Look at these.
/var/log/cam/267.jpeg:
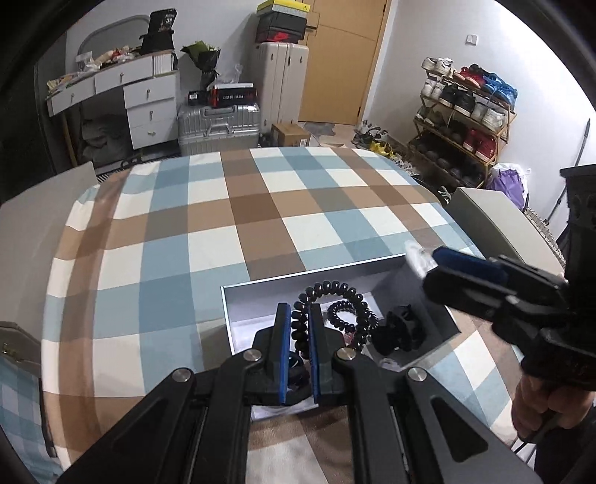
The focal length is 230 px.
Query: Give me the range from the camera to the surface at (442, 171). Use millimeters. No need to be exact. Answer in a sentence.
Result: The depth is 1227 mm.
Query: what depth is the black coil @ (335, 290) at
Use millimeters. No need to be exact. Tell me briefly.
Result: Around 143 mm.
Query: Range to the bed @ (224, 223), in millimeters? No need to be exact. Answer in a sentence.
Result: The bed @ (224, 223) sits about 291 mm away.
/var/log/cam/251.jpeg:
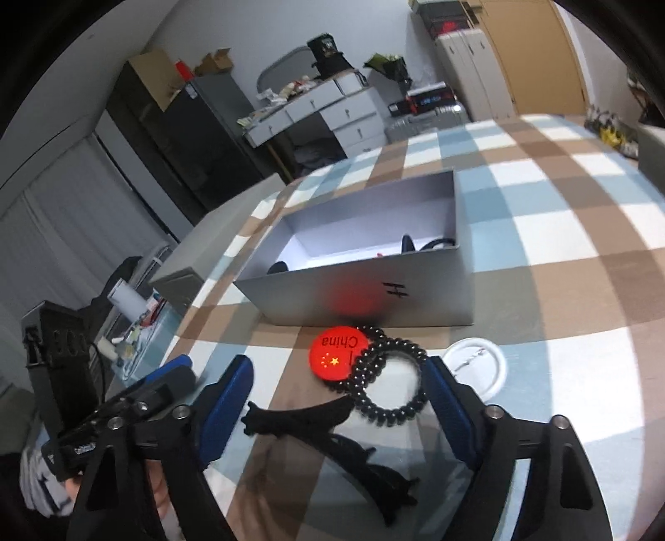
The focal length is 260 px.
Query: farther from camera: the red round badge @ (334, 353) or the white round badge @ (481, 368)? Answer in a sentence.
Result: The red round badge, it's more distant.
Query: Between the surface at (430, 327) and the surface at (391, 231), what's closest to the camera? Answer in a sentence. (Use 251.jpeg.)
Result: The closer one is the surface at (430, 327).
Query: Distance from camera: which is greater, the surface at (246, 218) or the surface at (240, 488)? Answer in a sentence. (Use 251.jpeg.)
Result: The surface at (246, 218), it's more distant.
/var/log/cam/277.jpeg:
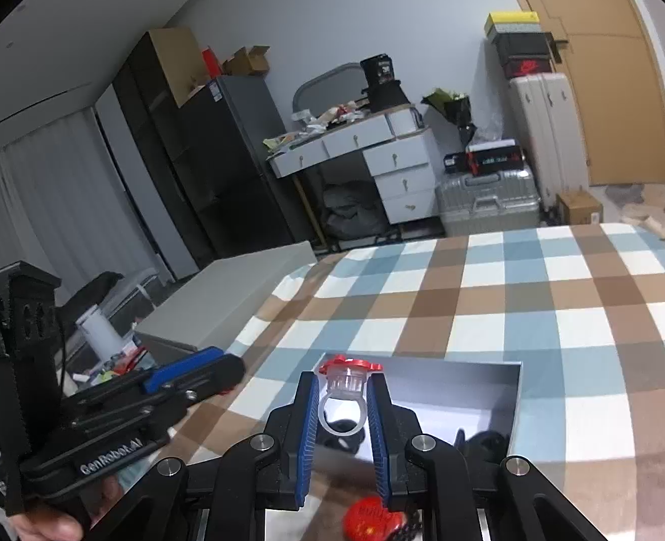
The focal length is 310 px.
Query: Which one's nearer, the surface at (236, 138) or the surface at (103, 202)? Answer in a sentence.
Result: That's the surface at (236, 138).
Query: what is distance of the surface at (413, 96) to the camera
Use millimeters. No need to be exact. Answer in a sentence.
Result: It's roughly 1736 mm from the lens.
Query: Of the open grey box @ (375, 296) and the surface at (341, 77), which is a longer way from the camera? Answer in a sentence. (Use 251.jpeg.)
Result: I'd go with the surface at (341, 77).
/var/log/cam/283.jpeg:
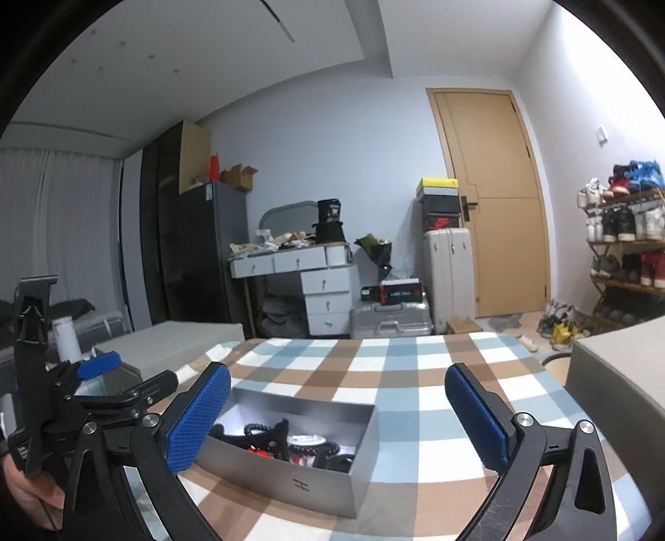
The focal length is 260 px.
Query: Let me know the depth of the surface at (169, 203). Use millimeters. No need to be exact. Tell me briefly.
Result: Roughly 2054 mm from the viewpoint.
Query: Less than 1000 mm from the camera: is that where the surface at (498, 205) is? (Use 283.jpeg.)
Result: no
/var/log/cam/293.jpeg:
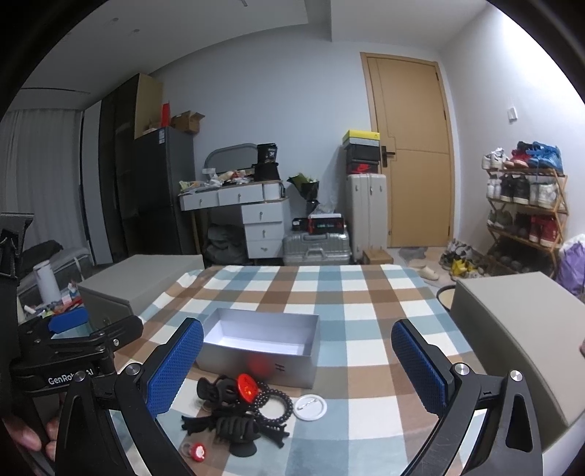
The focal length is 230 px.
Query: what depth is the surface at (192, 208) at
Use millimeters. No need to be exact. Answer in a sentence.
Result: The depth is 1845 mm.
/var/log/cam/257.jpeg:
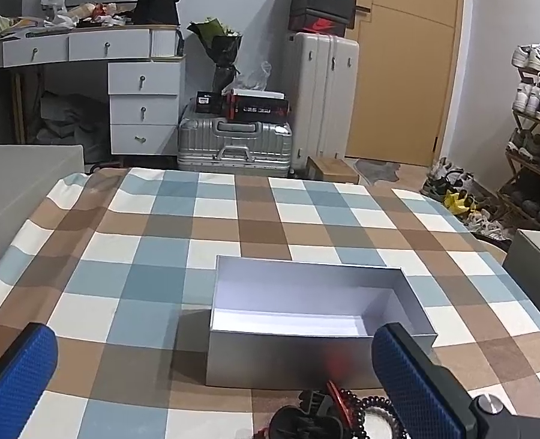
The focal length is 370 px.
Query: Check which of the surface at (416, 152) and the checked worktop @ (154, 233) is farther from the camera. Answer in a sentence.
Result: The surface at (416, 152) is further away.
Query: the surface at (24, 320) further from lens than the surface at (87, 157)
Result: no
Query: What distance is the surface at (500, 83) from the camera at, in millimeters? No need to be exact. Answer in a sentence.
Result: The depth is 1840 mm.
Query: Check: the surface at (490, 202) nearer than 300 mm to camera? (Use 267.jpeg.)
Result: no
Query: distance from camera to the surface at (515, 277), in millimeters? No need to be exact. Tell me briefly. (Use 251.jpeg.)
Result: Depth: 151 mm.
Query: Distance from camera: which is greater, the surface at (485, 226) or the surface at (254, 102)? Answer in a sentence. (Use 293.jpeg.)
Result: That's the surface at (254, 102).
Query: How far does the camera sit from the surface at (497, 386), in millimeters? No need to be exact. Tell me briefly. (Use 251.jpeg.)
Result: Around 112 mm.
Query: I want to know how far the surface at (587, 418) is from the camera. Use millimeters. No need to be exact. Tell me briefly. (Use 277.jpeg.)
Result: Roughly 169 mm from the viewpoint.
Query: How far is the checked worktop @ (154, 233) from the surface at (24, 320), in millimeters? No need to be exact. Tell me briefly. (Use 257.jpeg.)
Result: ~213 mm
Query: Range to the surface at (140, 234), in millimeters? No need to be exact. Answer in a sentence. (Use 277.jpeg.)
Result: The surface at (140, 234) sits about 2951 mm away.
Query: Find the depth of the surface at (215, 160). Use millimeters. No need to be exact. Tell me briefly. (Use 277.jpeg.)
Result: 2043 mm, roughly.
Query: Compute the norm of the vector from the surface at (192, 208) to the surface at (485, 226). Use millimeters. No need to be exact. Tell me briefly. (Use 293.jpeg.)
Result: Around 2686 mm, point to point.
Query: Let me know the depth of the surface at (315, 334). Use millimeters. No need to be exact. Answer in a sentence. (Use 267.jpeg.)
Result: The surface at (315, 334) sits about 93 mm away.
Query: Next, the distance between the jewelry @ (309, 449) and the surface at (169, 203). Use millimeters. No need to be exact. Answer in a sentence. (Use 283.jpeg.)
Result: That's roughly 2680 mm.
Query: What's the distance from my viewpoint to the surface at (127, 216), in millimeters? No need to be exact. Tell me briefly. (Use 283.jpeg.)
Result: Depth: 2248 mm.
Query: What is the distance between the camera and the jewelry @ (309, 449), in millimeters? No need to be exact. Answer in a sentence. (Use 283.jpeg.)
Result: I'd say 215 mm.
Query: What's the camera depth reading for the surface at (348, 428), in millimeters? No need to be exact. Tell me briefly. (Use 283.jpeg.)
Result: Around 243 mm.
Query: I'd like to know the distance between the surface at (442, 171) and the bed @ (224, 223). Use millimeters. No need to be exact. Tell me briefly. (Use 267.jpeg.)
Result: Estimated: 1495 mm.
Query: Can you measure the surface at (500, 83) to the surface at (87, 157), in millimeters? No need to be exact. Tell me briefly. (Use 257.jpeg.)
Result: 2428 mm or so.
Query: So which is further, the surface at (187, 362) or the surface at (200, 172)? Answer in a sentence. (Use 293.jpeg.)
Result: The surface at (200, 172) is farther.
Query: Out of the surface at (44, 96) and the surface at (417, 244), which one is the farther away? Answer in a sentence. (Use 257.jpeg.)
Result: I'd go with the surface at (44, 96).
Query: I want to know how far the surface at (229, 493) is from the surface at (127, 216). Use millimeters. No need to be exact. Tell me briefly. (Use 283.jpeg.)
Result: 3435 mm
